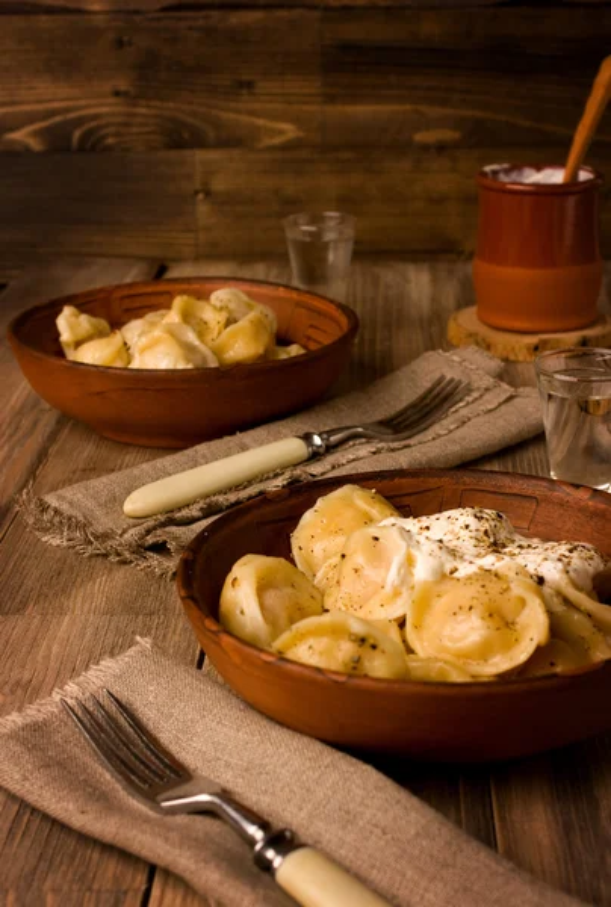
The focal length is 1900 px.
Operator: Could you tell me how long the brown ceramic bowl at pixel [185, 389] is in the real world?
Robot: 17.3 centimeters
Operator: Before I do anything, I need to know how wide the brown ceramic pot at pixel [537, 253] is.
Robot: 7.5 centimeters
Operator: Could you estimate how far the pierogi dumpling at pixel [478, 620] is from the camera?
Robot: 73.1 centimeters
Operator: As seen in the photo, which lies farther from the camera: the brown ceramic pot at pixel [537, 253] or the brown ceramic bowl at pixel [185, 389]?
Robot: the brown ceramic pot
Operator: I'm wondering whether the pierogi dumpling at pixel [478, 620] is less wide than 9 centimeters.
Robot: yep
